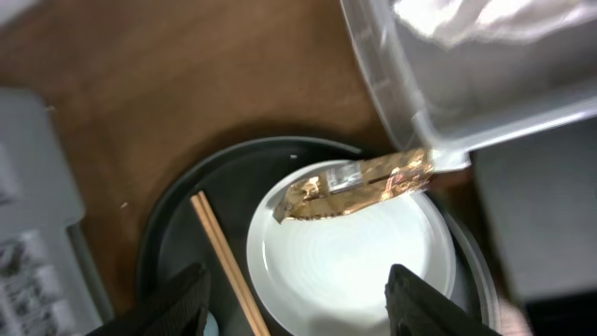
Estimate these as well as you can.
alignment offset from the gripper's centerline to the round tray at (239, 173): 0.060 m left; 0.064 m down
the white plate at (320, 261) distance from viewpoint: 0.303 m
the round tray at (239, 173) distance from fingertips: 0.227 m
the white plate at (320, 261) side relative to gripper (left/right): Right
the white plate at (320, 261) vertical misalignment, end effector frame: 0.141 m down
